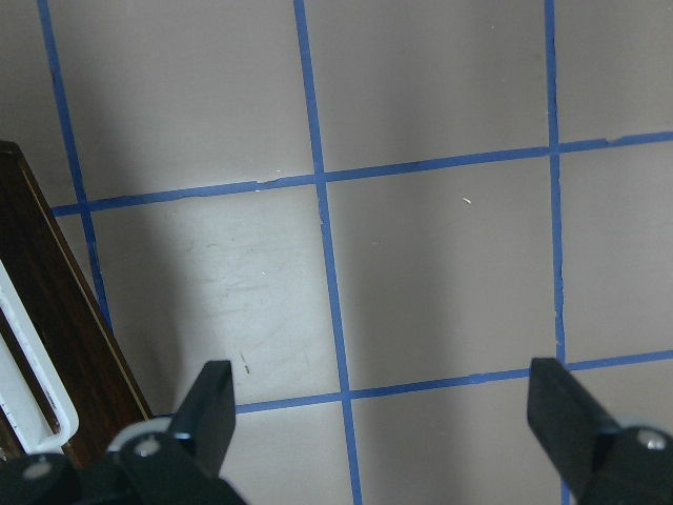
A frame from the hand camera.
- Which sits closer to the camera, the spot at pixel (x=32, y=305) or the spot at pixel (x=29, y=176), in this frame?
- the spot at pixel (x=32, y=305)
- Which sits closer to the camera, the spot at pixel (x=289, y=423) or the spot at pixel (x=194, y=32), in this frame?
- the spot at pixel (x=194, y=32)
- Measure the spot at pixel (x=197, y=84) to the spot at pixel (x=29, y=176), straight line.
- 18.4 cm
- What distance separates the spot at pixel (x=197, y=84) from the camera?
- 47.2 cm
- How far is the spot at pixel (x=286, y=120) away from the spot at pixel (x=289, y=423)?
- 32.2 cm
